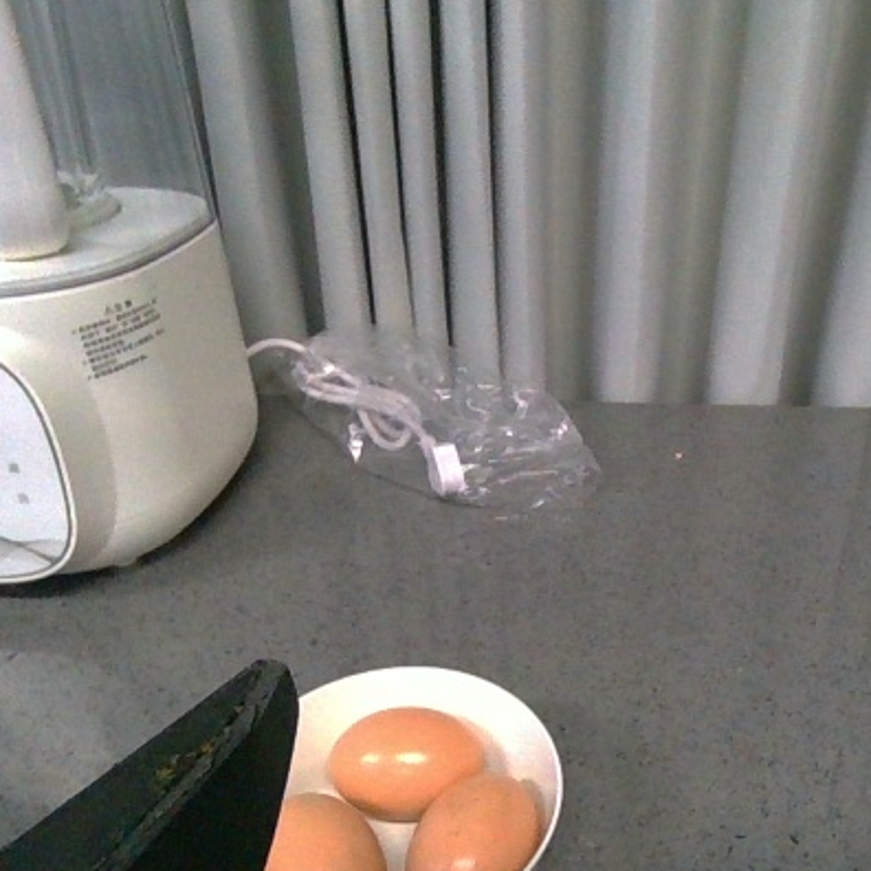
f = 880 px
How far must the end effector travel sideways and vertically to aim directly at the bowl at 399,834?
70 mm to the left and 203 mm down
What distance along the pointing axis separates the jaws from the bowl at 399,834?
approximately 141 mm
